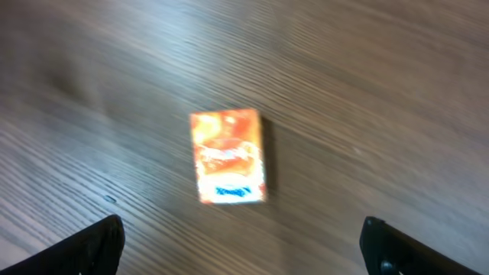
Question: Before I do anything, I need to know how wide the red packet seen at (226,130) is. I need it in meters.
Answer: Around 0.052 meters across.

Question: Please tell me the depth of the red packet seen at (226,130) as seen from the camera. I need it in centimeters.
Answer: The depth is 18.7 centimeters.

